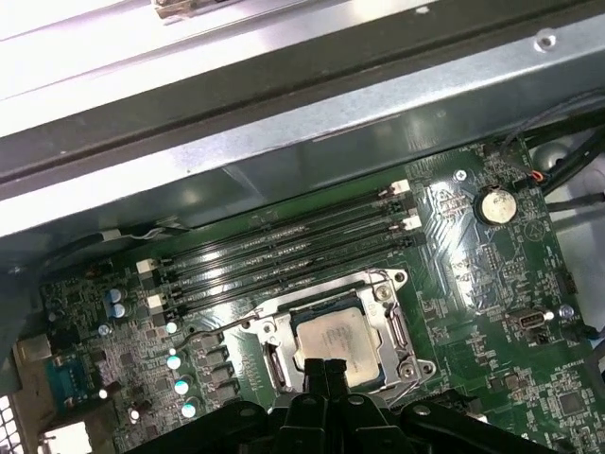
**In this image, is the spot at (557,184) over 10 cm away from the camera?
A) Yes B) No**
A) Yes

**Would you say the spot at (161,71) sits under 62 cm away from the camera?
A) Yes B) No**
A) Yes

**Which of these two is further from the camera: the spot at (484,382), the spot at (599,83)?
A) the spot at (484,382) B) the spot at (599,83)**
A) the spot at (484,382)

